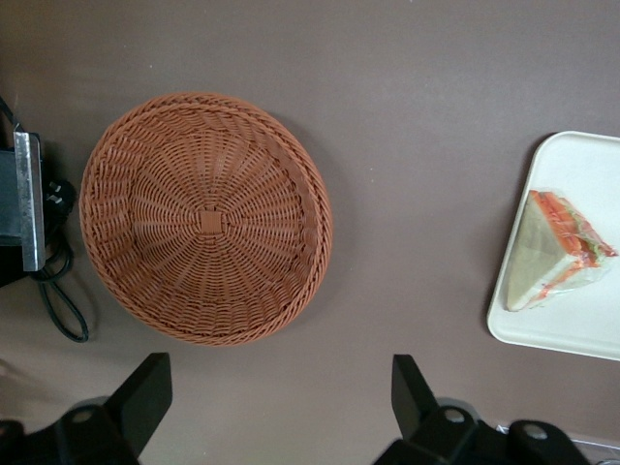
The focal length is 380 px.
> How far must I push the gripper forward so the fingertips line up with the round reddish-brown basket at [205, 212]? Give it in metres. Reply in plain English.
Depth-wise, along the approach, the round reddish-brown basket at [205, 212] lies in front of the fingers by 0.306 m.
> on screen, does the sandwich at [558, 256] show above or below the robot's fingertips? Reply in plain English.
The sandwich at [558, 256] appears above the robot's fingertips in the photo.
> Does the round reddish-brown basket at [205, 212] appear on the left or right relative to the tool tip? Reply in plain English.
Compared with the jaws, the round reddish-brown basket at [205, 212] is off to the left.
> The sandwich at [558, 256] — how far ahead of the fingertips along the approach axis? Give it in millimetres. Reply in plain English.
The axial distance from the jaws to the sandwich at [558, 256] is 203 mm.
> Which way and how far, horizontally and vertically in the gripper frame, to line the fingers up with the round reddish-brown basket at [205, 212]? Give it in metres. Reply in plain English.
The alignment correction needed for the round reddish-brown basket at [205, 212] in the gripper's frame is 0.117 m to the left and 0.033 m up.
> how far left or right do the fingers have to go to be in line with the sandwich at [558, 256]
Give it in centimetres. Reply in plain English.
Measured left/right from the fingertips, the sandwich at [558, 256] sits 25.4 cm to the right.
